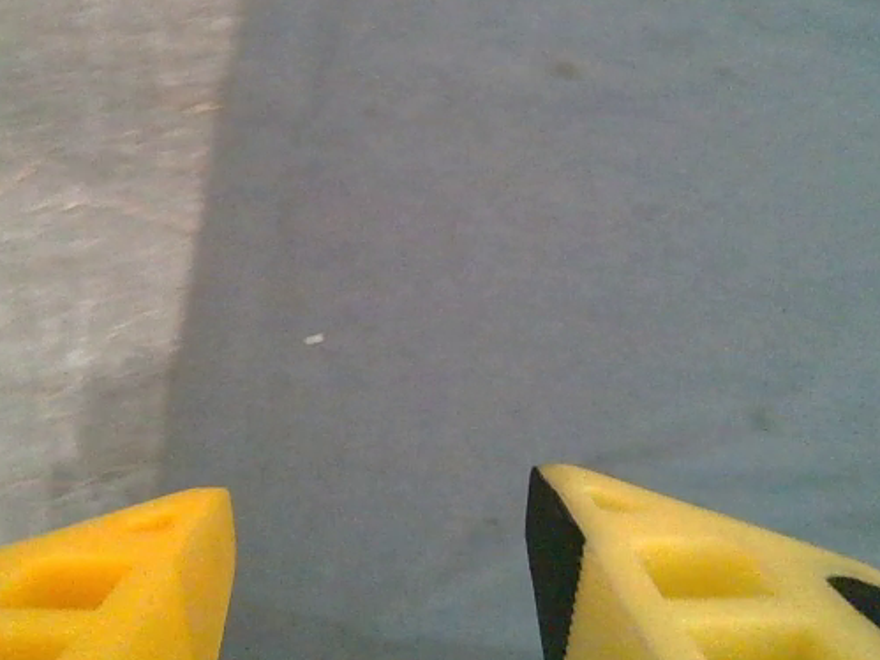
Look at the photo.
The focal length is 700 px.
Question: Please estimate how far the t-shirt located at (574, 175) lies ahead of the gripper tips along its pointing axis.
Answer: 16.9cm

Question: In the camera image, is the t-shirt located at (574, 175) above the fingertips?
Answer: yes

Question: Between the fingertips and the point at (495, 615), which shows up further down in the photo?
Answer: the point at (495, 615)

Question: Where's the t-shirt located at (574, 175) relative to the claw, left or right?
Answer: right

